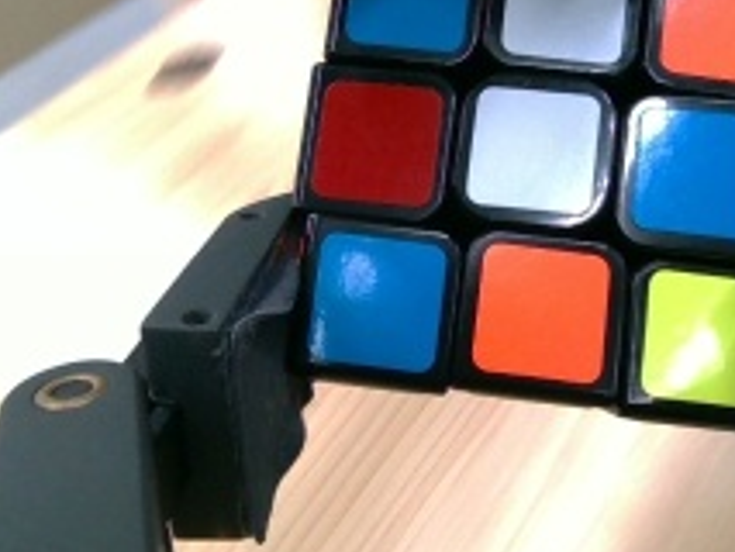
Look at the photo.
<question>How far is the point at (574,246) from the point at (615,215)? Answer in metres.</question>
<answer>0.006 m</answer>
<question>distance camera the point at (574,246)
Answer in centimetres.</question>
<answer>8.6 cm</answer>
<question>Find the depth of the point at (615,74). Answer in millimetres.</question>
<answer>86 mm</answer>
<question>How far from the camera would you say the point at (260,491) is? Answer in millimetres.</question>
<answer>84 mm</answer>
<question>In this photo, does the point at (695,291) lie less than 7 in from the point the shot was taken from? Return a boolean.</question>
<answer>True</answer>
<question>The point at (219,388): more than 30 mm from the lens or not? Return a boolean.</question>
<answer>True</answer>
